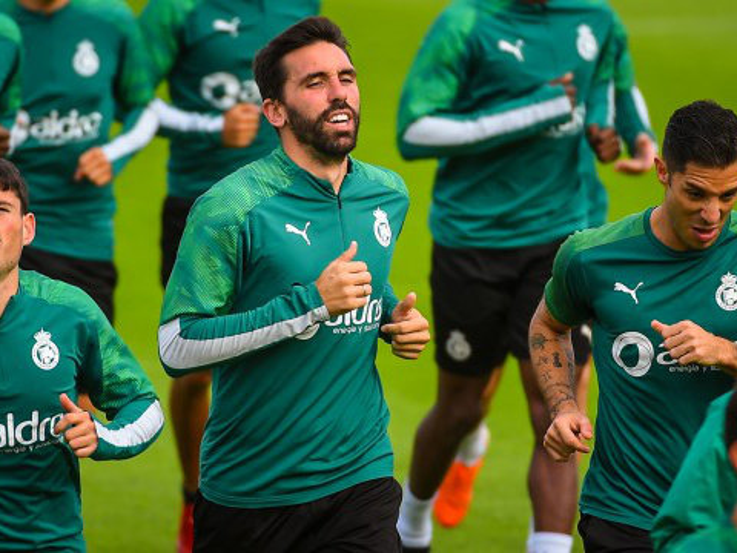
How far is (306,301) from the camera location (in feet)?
39.9

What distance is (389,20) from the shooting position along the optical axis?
44593mm

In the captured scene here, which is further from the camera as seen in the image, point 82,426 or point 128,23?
point 128,23

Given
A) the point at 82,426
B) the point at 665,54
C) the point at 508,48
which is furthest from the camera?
the point at 665,54

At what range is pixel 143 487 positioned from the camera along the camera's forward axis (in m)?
20.2

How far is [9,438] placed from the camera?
12.4m

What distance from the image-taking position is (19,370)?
12.5 m

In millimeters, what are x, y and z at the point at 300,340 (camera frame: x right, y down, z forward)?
(-230, 215, 12743)

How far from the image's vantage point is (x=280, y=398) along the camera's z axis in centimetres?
1281

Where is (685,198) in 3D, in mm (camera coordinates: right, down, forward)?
(1035, -253, 12325)

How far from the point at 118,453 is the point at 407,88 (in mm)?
5176

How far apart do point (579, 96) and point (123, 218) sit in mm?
14121

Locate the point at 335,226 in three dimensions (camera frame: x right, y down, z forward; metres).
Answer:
(-0.11, -0.17, 12.97)

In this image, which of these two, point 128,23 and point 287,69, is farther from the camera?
point 128,23

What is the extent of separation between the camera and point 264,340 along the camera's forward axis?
483 inches

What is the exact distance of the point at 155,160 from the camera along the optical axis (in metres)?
34.9

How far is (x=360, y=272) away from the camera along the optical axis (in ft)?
39.5

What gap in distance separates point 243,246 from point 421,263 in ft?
51.7

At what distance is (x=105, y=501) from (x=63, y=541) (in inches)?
280

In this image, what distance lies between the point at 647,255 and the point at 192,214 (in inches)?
60.3

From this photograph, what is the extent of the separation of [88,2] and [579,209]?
2833 millimetres

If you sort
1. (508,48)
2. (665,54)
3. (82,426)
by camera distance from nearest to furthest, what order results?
(82,426)
(508,48)
(665,54)

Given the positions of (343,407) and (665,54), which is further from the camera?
(665,54)
